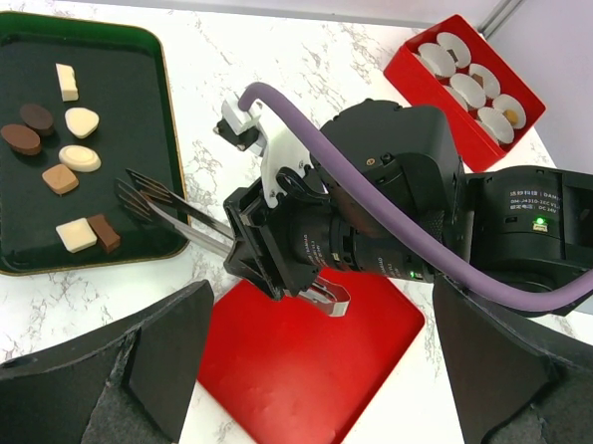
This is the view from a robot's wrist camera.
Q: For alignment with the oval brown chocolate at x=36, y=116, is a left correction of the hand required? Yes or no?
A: yes
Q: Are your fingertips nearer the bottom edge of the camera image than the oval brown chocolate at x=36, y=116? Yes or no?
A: yes
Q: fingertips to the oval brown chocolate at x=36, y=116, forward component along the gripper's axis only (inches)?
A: 10.9
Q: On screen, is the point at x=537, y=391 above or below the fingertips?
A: below
